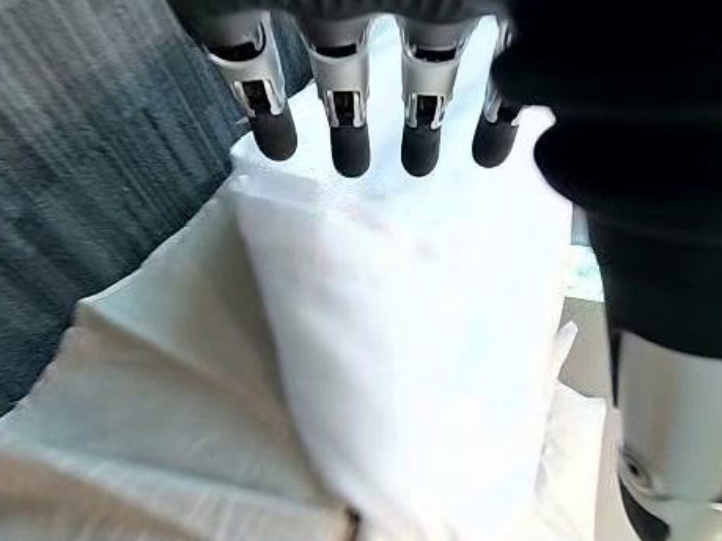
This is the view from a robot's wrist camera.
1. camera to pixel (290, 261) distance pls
roughly 32.5 cm
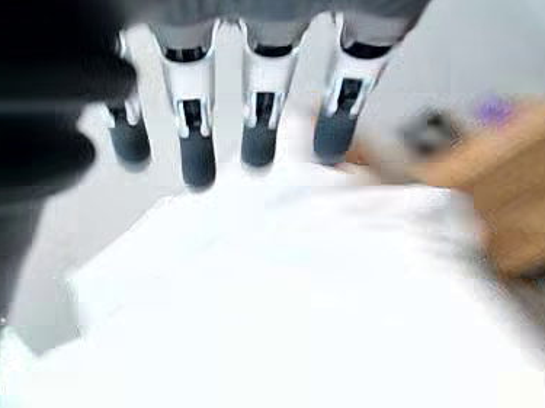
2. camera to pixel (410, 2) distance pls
roughly 9.1 cm
